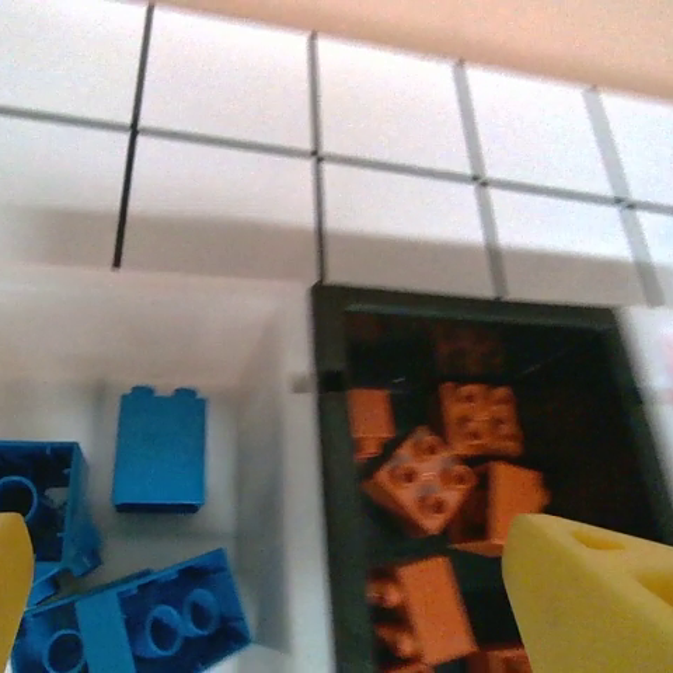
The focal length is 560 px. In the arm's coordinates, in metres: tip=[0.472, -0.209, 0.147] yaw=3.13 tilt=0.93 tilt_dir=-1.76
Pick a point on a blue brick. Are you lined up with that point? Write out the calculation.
Blue brick: at (159, 461)
Where the gripper would land, going straight down: (198, 569)
Gap right in the image ≈ -0.014 m
Gap up in the image ≈ 0.036 m
Image right, in the arm's axes = (cos(yaw), sin(yaw)) = (cos(3.13), sin(3.13)) = (-1.000, 0.012)
Image up, in the arm's axes = (-sin(yaw), cos(yaw)) = (-0.012, -1.000)
Move = gap right × image right + gap up × image up = -0.014 × (-1.000, 0.012) + 0.036 × (-0.012, -1.000) = (0.014, -0.036) m
Goal = tip + move = (0.472, -0.209) + (0.014, -0.036) = (0.486, -0.245) m
Distance to move = √(0.014² + (-0.036)²) = 0.039 m
Lined up (within 0.02 m)? 0.039 ≥ 0.02, so no
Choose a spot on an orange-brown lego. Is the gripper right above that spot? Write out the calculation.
Orange-brown lego: at (424, 484)
Where the gripper would land, going straight down: (198, 569)
Gap right in the image ≈ 0.091 m
Gap up in the image ≈ 0.034 m
Image right, in the arm's axes = (cos(yaw), sin(yaw)) = (cos(3.13), sin(3.13)) = (-1.000, 0.012)
Image up, in the arm's axes = (-sin(yaw), cos(yaw)) = (-0.012, -1.000)
Move = gap right × image right + gap up × image up = 0.091 × (-1.000, 0.012) + 0.034 × (-0.012, -1.000) = (-0.091, -0.033) m
Goal = tip + move = (0.472, -0.209) + (-0.091, -0.033) = (0.381, -0.242) m
Distance to move = √((-0.091)² + (-0.033)²) = 0.097 m
Lined up (within 0.02 m)? 0.097 ≥ 0.02, so no
